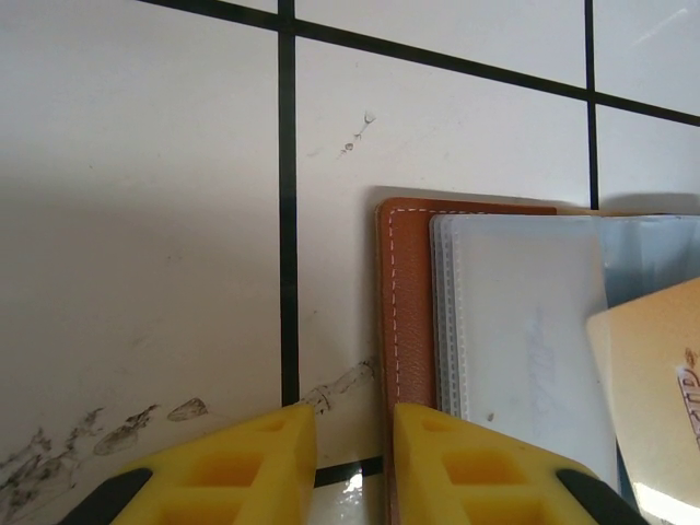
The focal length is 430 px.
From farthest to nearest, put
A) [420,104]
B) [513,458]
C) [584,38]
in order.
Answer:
[584,38], [420,104], [513,458]

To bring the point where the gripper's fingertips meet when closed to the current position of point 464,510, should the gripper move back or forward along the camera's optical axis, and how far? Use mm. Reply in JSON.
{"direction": "back", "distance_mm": 38}

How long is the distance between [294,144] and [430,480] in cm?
7.0

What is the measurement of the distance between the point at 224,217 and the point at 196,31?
0.038 m

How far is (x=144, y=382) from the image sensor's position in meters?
0.081

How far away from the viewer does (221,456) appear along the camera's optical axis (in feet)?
0.232

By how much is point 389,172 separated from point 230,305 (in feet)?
0.160

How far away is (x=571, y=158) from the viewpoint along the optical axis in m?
0.131

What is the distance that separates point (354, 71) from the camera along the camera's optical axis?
0.333 ft

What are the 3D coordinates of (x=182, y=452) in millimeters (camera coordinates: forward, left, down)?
(69, 27, 30)

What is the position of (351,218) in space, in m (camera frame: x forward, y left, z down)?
(0.100, -0.001, -0.011)

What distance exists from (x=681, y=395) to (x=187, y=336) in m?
0.124

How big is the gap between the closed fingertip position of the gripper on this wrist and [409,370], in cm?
1.7

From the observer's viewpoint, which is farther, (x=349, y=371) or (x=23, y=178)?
(x=349, y=371)

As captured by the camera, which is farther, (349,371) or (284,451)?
(349,371)

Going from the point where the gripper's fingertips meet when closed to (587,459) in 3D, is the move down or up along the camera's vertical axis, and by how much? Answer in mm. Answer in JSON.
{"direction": "down", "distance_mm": 17}

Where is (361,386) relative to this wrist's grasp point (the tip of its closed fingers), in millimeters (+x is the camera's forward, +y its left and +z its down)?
(6, -2, -6)

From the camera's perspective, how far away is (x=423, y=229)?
102 millimetres

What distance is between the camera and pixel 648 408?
11.6 centimetres

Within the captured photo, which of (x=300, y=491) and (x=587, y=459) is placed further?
(x=587, y=459)

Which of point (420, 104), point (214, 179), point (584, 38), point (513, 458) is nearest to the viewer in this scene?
point (513, 458)

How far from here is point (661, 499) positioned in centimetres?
11.8

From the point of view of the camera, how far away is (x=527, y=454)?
0.223 ft

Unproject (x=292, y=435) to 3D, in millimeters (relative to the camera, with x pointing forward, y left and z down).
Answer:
(74, 10, 29)

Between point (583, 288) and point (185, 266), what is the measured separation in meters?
0.099

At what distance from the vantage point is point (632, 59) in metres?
0.145

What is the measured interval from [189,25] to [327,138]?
0.036 meters
